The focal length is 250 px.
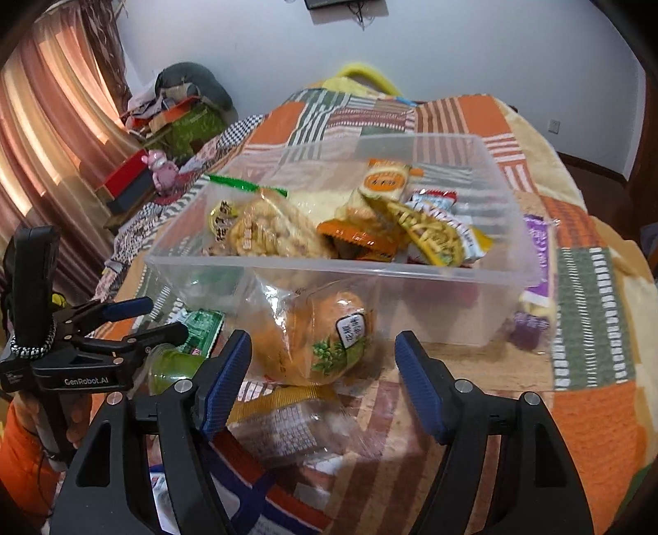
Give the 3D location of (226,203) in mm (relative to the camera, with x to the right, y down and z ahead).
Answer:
(-78, -58, 193)

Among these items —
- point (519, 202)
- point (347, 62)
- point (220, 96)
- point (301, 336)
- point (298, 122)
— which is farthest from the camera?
point (220, 96)

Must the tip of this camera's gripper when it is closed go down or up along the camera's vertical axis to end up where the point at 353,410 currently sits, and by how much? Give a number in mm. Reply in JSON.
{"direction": "down", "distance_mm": 39}

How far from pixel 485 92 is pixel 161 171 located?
171.2 cm

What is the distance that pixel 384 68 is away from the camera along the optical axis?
1.03 m

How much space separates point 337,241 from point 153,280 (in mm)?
318

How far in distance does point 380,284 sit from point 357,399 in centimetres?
7.0

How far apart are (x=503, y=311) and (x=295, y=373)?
104 millimetres

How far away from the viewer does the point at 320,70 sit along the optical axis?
112.0 centimetres

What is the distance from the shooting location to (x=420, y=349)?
0.307ft

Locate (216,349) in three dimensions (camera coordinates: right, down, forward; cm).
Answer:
(-8.3, 5.9, 18.2)

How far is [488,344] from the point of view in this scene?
0.13 meters

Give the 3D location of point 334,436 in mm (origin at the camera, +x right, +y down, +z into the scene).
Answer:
(7, 88, 118)

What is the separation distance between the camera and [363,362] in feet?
0.47

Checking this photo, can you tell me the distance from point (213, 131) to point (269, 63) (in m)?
0.59

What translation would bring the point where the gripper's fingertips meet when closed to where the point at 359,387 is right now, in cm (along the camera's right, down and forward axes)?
(2.0, 2.8, 0.5)

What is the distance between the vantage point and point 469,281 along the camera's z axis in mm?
87

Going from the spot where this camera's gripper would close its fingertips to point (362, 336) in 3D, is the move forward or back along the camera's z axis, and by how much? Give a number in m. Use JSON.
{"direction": "back", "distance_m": 0.025}

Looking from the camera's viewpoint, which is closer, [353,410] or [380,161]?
[353,410]

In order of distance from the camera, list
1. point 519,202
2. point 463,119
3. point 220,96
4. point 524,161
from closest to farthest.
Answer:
point 519,202 < point 524,161 < point 463,119 < point 220,96

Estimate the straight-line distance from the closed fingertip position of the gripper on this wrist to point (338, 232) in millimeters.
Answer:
68

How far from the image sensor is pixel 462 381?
72 millimetres

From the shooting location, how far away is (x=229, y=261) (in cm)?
13.0

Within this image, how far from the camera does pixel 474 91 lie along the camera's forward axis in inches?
37.60

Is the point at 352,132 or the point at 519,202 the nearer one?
the point at 519,202

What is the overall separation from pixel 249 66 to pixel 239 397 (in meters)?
1.74
